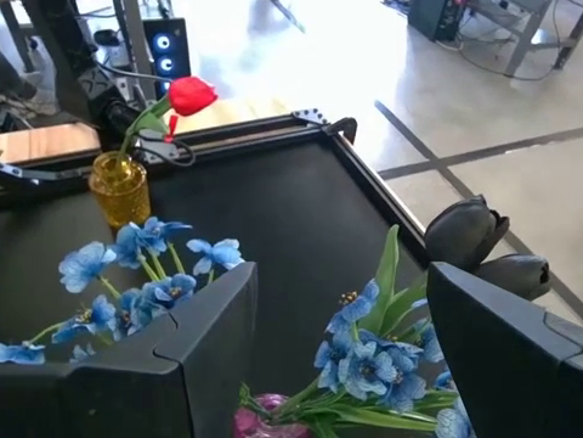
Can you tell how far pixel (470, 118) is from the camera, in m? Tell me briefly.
In camera coordinates, pixel (470, 118) has a depth of 2.433 m.
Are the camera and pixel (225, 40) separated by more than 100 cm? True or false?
true
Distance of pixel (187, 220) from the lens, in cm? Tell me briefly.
The distance from the camera to pixel (187, 220) is 61.1 cm.
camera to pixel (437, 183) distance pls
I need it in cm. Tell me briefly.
From the lens, pixel (437, 183) is about 196.8 cm away.
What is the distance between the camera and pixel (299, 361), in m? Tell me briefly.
The distance between the lens and pixel (299, 361) is 0.469 m.
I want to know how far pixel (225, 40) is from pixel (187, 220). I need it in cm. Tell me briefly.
Measured point to point, pixel (225, 40) and pixel (187, 220) are 266.7 cm apart.
